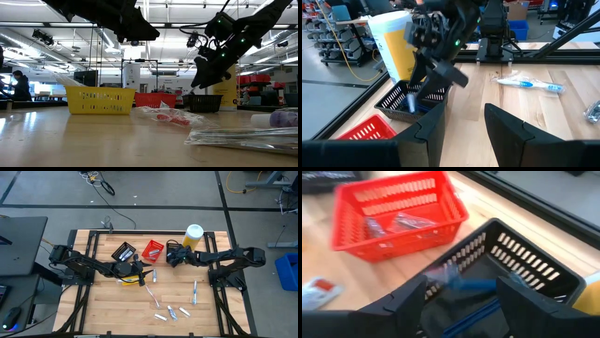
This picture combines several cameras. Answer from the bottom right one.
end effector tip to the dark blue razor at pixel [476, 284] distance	78mm
